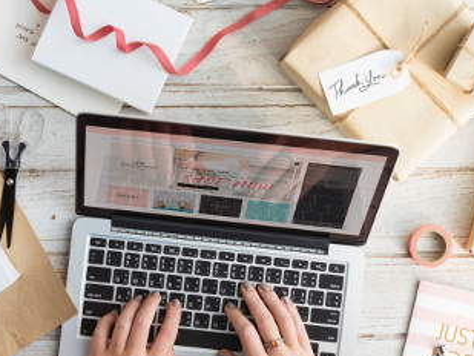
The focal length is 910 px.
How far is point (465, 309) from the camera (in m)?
1.00
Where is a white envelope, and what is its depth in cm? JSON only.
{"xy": [19, 36], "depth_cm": 98.1}
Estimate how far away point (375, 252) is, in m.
1.00
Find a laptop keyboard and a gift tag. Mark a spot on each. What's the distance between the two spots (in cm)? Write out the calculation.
Laptop keyboard: pixel (209, 289), depth ≈ 96.8 cm
Gift tag: pixel (364, 80), depth ≈ 95.4 cm
Difference across the image ≈ 27.4 cm
Depth difference = 96.8 − 95.4 = 1.4 cm
Straight-line distance = √(difference across the image² + depth difference²) = √(27.4² + 1.4²) = 27.4 cm
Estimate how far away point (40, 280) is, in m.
0.98
